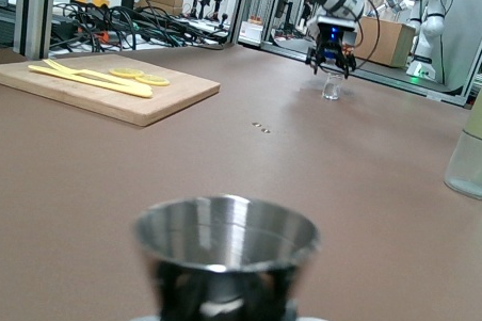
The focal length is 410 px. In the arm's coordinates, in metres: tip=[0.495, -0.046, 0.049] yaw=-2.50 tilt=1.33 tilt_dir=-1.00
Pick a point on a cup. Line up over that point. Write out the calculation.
Cup: pixel (226, 240)
Where the gripper would land: below the picture
Gap right in the picture ~ -0.011 m
Gap up in the picture ~ -0.014 m, ignoring height (the point only appears above the landing spot because of the viewpoint)
Picture right, in the arm's axes = (cos(yaw), sin(yaw)) = (cos(-2.50), sin(-2.50)) = (-0.801, -0.598)
Picture up, in the arm's axes = (-sin(yaw), cos(yaw)) = (0.598, -0.801)
Move = gap right * picture right + gap up * picture up = -0.011 * (-0.801, -0.598) + (-0.014) * (0.598, -0.801) = (0.000, 0.018) m
Goal = tip + move = (0.495, -0.046) + (0.000, 0.018) = (0.495, -0.028) m
Distance to move = sqrt(0.000**2 + 0.018**2) = 0.018 m
Lined up already (within 0.02 m)? 0.018 < 0.02, so yes
